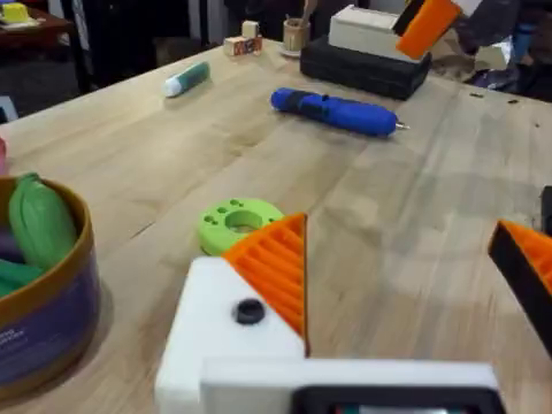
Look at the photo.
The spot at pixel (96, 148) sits 56.7 cm from the camera.
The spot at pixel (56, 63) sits 340.3 cm from the camera.
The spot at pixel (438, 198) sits 51.4 cm from the camera.
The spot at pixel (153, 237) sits 42.9 cm from the camera.
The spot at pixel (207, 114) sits 67.8 cm from the camera.
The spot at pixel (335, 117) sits 64.5 cm from the camera.
